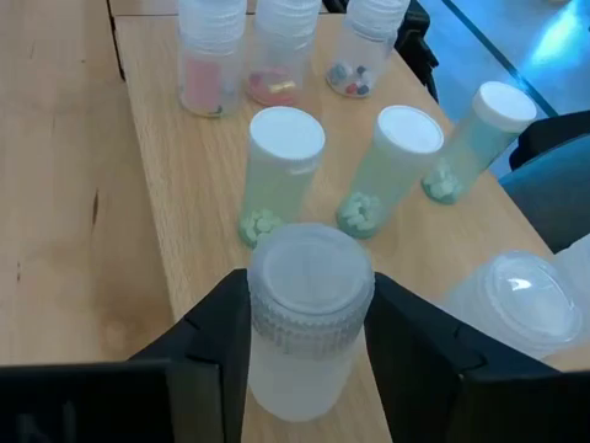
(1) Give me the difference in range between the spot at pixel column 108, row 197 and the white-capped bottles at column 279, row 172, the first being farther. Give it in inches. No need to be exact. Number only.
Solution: 4
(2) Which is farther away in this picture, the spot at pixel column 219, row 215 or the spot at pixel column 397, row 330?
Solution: spot at pixel column 219, row 215
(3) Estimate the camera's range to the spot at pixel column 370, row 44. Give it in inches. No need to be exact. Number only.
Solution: 9
